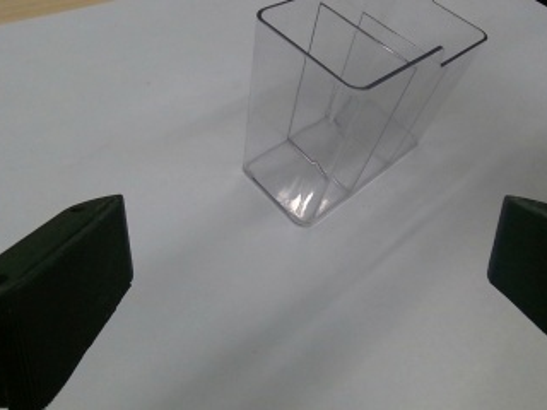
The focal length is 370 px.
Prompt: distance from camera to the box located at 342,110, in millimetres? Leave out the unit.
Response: 148

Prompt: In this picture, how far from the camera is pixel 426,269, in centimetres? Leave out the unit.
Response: 21.4

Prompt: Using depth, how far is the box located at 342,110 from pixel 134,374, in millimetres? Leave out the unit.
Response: 146

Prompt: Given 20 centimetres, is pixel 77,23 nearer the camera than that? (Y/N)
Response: N

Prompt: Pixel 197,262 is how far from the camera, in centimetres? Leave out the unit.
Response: 20.0

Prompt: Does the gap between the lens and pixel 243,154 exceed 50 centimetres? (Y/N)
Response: N

